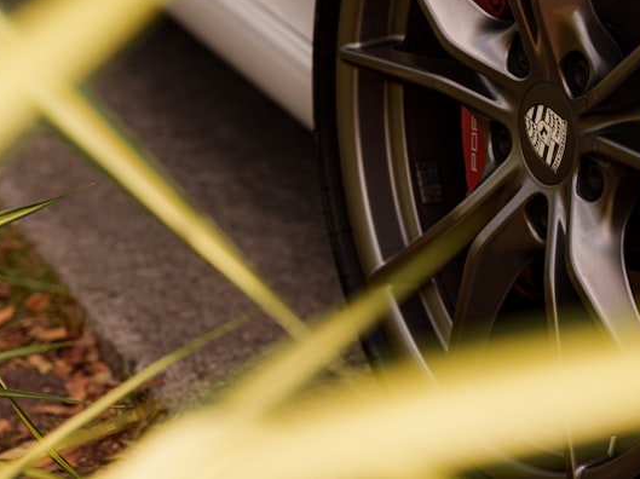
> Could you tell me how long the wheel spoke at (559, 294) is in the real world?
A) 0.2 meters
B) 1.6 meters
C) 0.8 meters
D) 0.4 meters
A
